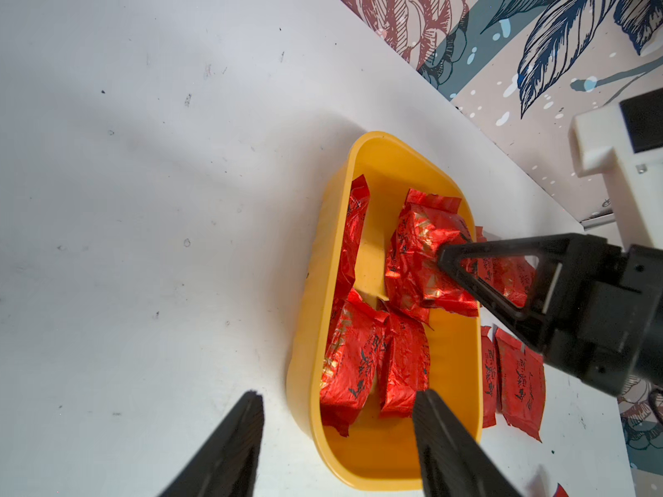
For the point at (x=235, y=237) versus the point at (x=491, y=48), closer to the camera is the point at (x=235, y=237).
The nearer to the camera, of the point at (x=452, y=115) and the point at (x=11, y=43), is the point at (x=11, y=43).
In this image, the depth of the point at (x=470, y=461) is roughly 0.064 metres.
